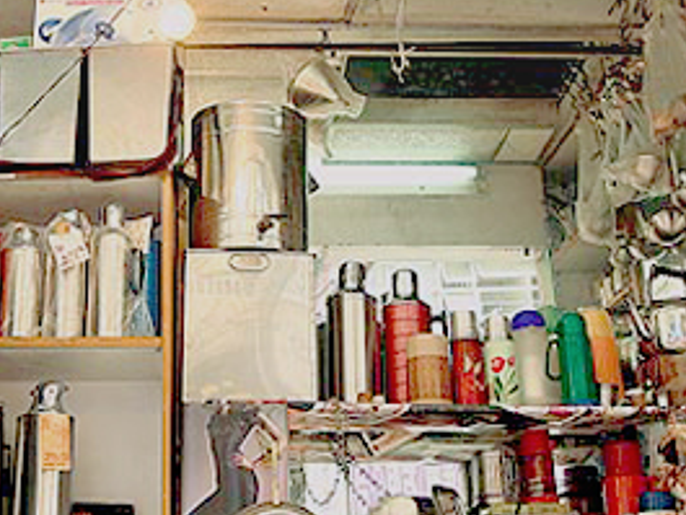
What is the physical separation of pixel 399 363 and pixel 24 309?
135 centimetres

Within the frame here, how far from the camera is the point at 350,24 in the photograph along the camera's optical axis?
483cm

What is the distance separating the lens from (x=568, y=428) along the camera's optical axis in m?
4.45

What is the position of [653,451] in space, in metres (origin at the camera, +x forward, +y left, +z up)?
(4.42, -1.06, -0.66)

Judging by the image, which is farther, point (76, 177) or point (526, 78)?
point (526, 78)

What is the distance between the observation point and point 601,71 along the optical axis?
16.5ft

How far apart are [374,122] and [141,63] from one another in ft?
5.65

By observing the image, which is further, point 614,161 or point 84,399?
point 614,161

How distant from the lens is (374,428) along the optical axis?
4.31m

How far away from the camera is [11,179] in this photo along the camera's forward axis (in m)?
3.72

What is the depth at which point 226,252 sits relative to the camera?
153 inches

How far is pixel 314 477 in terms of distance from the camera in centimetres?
455

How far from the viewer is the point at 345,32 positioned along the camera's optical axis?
485 centimetres

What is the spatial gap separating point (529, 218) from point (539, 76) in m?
0.62

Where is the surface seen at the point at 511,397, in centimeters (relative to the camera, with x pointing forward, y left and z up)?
(436, -57, -47)

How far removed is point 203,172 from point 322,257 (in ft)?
3.47

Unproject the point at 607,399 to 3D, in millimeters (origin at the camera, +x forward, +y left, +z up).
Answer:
(4325, -882, -475)

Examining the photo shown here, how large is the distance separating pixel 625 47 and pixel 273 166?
1.66 m

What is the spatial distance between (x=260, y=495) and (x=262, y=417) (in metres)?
0.23

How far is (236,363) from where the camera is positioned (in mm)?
3778

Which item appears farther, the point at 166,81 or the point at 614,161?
the point at 614,161
